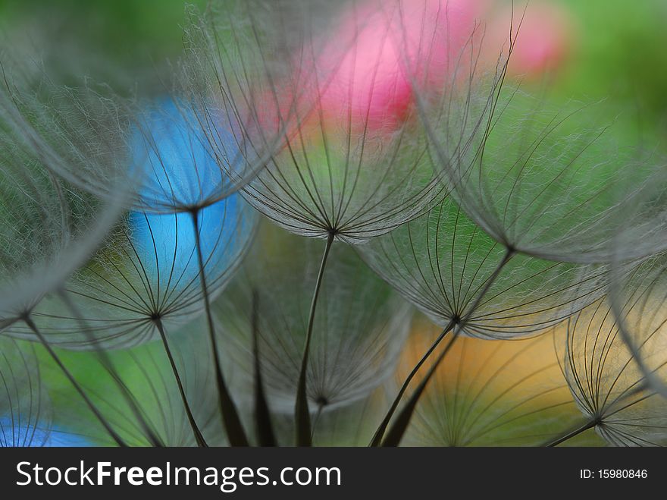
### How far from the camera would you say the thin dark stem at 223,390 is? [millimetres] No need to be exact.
87 mm

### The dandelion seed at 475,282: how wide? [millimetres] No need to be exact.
25 mm

